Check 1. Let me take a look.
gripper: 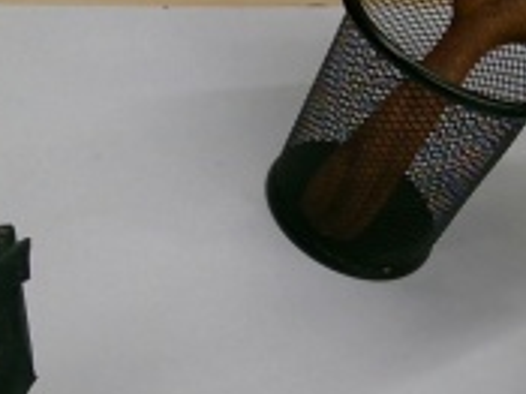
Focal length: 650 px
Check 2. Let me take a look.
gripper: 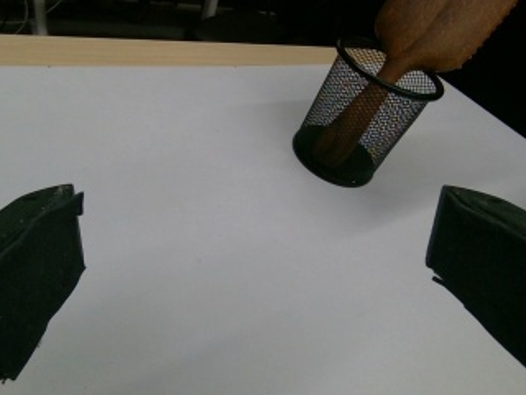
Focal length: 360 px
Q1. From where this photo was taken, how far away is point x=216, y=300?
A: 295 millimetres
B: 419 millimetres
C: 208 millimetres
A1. C

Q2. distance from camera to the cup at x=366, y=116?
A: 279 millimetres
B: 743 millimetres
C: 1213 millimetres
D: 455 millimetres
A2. A

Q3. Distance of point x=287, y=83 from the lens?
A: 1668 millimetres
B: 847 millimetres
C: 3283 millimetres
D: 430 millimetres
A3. D

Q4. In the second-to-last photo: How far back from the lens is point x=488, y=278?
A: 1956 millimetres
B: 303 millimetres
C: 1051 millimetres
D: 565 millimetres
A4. B

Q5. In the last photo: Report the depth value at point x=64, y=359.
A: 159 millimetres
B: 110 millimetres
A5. A

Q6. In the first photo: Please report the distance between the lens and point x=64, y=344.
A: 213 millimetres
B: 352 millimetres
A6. A

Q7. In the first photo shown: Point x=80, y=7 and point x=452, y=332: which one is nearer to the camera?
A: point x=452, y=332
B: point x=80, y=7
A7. A

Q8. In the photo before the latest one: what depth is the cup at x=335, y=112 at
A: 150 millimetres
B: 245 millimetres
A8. B

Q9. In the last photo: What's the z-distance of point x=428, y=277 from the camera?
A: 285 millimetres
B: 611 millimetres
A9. A

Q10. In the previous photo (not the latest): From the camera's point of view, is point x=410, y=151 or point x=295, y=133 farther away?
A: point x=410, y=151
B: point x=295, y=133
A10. B

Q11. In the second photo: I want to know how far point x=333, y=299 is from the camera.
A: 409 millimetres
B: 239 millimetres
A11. B

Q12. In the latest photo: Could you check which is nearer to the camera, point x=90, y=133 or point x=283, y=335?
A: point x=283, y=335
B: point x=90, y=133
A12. A

